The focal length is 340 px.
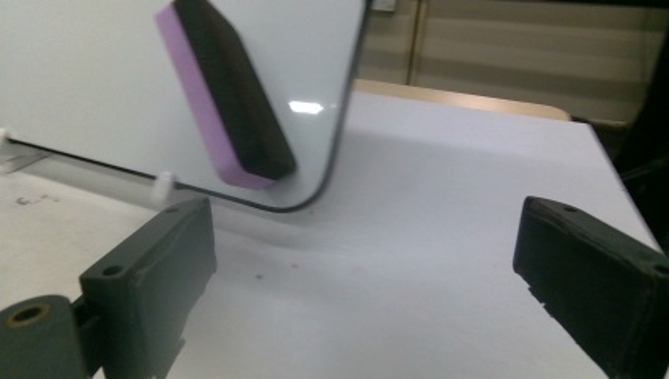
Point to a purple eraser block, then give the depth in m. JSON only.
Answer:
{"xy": [224, 95], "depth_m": 0.167}

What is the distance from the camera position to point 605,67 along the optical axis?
1.259 m

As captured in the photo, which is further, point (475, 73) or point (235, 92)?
point (475, 73)

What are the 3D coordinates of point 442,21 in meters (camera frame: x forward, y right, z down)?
(1.368, 0.436, -0.672)

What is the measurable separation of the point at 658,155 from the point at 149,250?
1.505m

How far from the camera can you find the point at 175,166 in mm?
230

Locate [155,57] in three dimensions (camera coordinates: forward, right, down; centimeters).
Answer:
(24.4, -12.8, -9.4)

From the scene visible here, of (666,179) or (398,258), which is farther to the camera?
(666,179)

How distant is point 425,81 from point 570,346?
4.868ft

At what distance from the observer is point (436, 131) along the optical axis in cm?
34.7

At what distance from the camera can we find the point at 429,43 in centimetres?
142.5

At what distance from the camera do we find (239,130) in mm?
164

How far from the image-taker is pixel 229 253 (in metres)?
0.215

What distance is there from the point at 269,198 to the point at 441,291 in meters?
0.114

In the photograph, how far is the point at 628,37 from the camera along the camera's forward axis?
1.193 m

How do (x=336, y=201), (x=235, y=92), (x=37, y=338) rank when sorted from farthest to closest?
(x=336, y=201) → (x=235, y=92) → (x=37, y=338)

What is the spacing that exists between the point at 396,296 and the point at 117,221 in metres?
0.195

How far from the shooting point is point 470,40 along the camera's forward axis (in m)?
1.365
